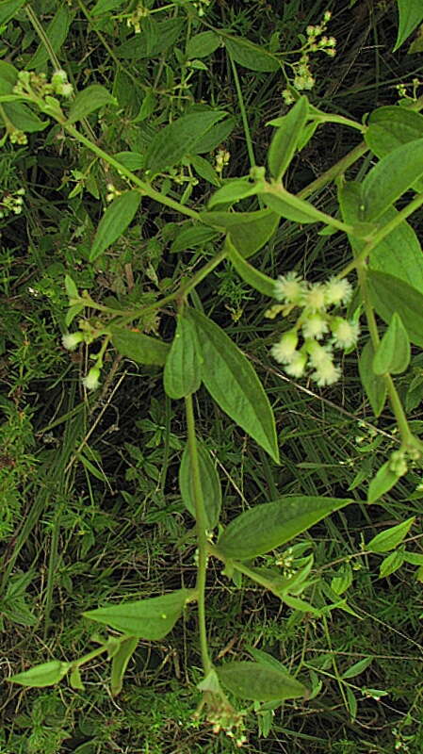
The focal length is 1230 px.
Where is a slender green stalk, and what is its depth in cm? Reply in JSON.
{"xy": [200, 532], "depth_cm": 56.8}
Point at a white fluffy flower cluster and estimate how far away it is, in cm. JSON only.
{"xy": [313, 326], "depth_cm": 51.5}
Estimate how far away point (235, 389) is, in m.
0.572
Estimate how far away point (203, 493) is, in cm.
59.6
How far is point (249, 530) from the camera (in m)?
0.566
